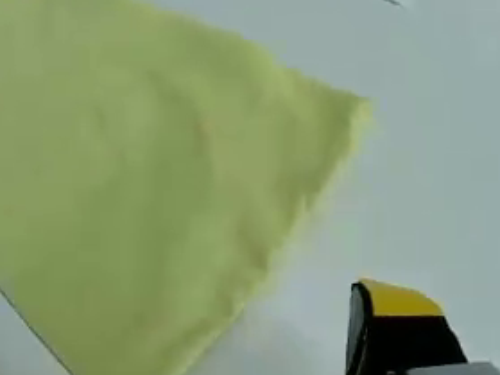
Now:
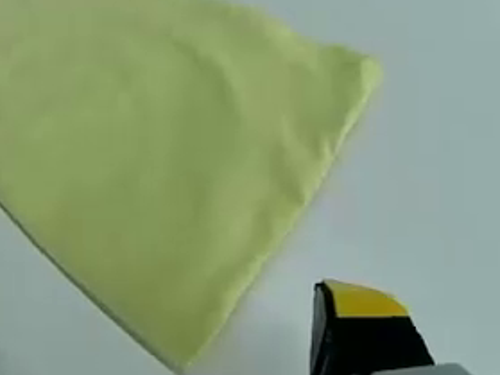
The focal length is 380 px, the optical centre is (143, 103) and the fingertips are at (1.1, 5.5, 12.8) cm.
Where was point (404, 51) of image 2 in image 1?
[403, 89]
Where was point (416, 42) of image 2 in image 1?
[418, 77]
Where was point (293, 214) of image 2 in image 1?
[255, 284]
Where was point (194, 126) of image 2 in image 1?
[165, 175]
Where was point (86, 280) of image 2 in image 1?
[43, 330]
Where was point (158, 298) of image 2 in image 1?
[111, 355]
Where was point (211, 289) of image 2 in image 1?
[164, 351]
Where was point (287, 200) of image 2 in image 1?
[252, 266]
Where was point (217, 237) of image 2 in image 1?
[178, 296]
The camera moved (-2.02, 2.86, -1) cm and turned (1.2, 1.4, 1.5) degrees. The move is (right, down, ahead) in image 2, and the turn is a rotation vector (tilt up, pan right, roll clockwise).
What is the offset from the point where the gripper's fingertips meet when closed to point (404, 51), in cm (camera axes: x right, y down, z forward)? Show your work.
In image 1: (403, 89)
Lens distortion: too large to triangulate
Depth by eye ≈ 23.8 cm
Right of the camera ≈ 19.8 cm
Down from the camera ≈ -4.0 cm
Offset = (right, down, depth) - fingertips = (19.8, -4.0, 23.8) - (1.1, 5.5, 12.8) = (18.7, -9.5, 11.0) cm
Would closing now pinch that exact spot? no
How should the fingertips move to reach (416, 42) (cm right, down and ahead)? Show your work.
In image 1: (418, 77)
Lens distortion: too large to triangulate
Depth by eye ≈ 24.5 cm
Right of the camera ≈ 22.0 cm
Down from the camera ≈ -5.0 cm
Offset = (right, down, depth) - fingertips = (22.0, -5.0, 24.5) - (1.1, 5.5, 12.8) = (20.9, -10.5, 11.7) cm
Would closing now pinch that exact spot? no
